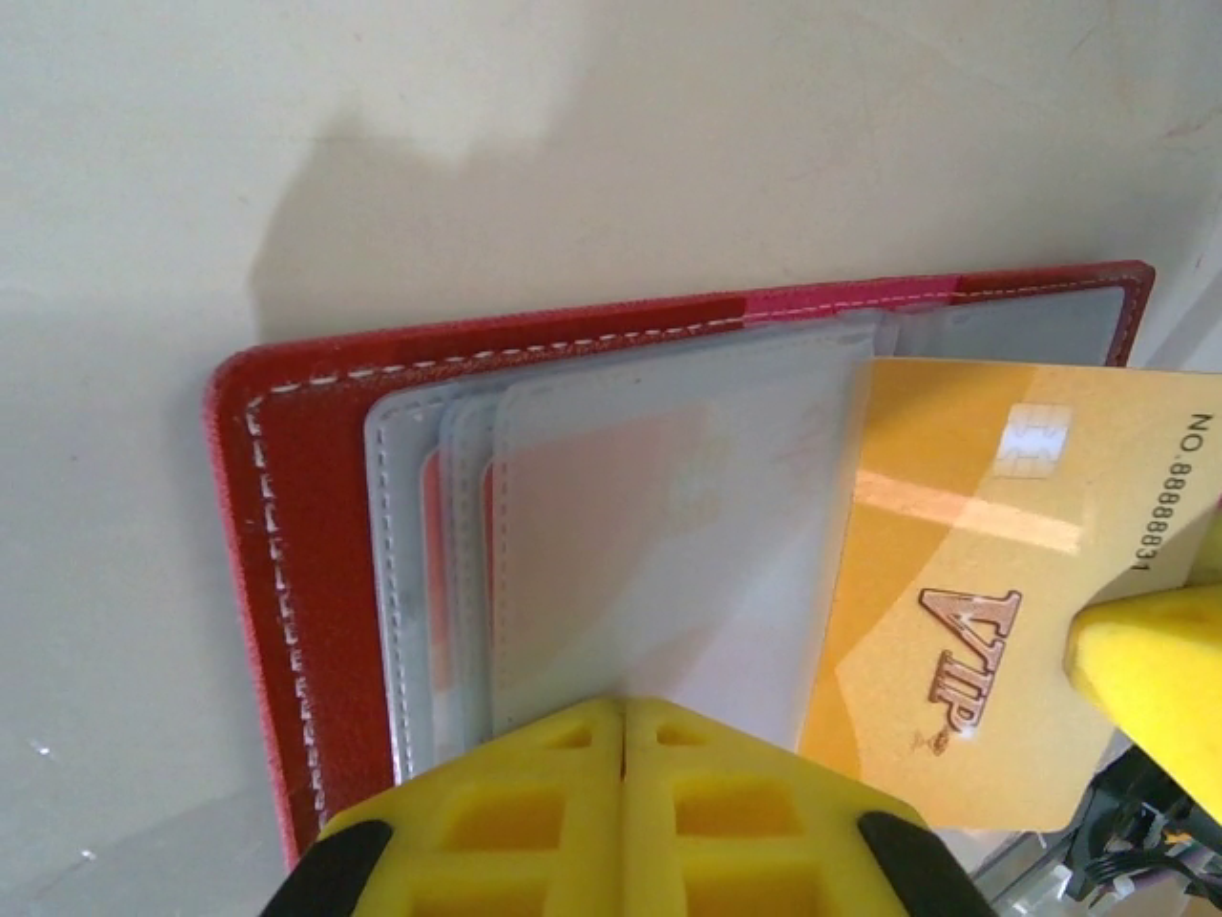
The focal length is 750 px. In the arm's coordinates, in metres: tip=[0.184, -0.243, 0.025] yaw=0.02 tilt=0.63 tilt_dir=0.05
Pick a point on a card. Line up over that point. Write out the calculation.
Card: at (1024, 495)
Where the gripper would land: (580, 692)
Error right in the picture ≈ 0.058 m
Error up in the picture ≈ 0.022 m
Picture right, in the arm's axes = (cos(yaw), sin(yaw)) = (cos(0.02), sin(0.02)) = (1.000, 0.020)
Picture up, in the arm's axes = (-sin(yaw), cos(yaw)) = (-0.020, 1.000)
Move = error right · picture right + error up · picture up = 0.058 · (1.000, 0.020) + 0.022 · (-0.020, 1.000) = (0.058, 0.023) m
Target = tip + move = (0.184, -0.243) + (0.058, 0.023) = (0.242, -0.220) m
Length of the move = √(0.058² + 0.023²) = 0.062 m
Already lined up (within 0.02 m)? 0.062 ≥ 0.02, so no
